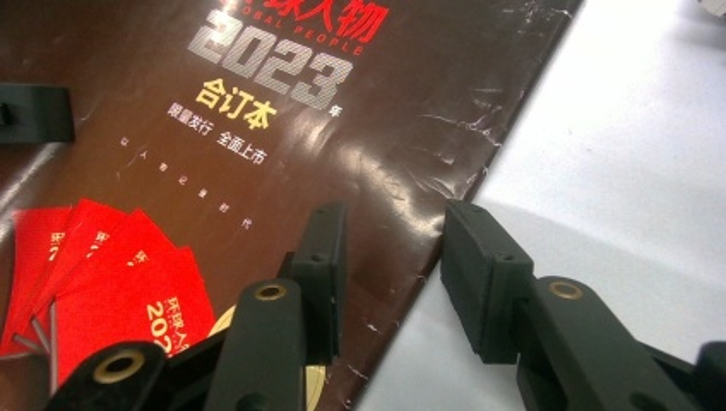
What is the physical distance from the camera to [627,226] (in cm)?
9.6

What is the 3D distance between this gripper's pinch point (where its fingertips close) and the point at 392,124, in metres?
0.04

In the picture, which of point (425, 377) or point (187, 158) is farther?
point (187, 158)

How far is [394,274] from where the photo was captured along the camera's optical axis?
0.356ft

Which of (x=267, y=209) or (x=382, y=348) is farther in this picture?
(x=267, y=209)

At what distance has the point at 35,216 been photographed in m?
0.16

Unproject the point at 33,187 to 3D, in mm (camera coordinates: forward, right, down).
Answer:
(170, -152, -9)

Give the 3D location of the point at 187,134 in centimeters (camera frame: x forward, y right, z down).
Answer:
(15.4, -7.3, -3.0)

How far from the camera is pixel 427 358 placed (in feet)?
0.32

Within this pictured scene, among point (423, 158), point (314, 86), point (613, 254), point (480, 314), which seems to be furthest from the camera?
point (314, 86)

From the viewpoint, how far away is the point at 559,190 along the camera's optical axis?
4.12 inches

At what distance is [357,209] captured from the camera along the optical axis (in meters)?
0.12

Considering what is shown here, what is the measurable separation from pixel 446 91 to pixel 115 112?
0.493 ft

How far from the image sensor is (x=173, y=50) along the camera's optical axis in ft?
0.57

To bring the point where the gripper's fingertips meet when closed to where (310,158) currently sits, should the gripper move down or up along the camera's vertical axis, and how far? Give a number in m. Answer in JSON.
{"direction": "up", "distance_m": 0.023}

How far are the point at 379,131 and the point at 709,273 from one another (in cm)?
9.6

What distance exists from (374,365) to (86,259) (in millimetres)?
123

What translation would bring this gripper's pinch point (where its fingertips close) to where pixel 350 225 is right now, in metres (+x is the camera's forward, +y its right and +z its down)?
(0.006, -0.013, -0.001)

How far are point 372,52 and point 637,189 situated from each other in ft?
0.32

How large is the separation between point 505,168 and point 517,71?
0.113 feet

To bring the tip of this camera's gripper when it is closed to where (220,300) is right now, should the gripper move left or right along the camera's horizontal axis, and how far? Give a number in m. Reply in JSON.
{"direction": "left", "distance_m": 0.054}

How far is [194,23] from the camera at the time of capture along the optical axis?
17.7 centimetres

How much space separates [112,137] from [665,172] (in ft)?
0.68

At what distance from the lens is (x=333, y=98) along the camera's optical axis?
138mm

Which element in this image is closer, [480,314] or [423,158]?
[480,314]

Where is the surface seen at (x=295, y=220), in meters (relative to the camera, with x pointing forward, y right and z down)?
(0.115, -0.021, 0.004)

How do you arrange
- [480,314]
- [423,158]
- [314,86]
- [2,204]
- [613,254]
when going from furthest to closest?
[2,204] > [314,86] > [423,158] > [613,254] > [480,314]
